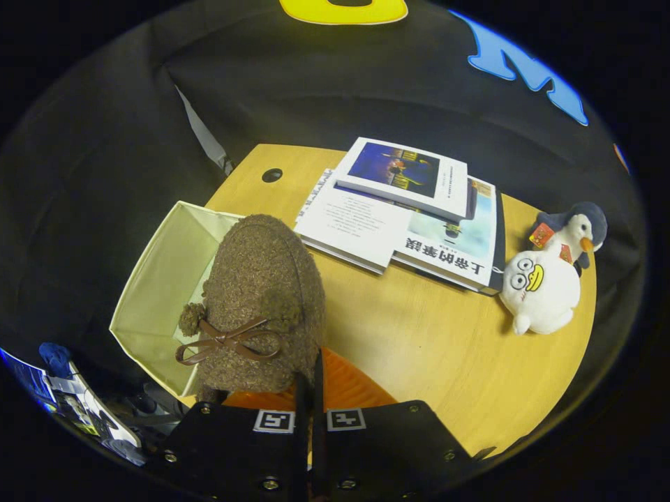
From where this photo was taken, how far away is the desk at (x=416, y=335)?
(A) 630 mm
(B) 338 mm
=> (B)
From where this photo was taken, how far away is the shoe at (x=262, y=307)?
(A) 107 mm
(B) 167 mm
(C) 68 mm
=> (A)
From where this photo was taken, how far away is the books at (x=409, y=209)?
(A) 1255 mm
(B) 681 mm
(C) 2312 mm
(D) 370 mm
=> (D)
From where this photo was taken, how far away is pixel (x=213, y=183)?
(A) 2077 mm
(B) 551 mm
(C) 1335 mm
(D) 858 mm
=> (D)
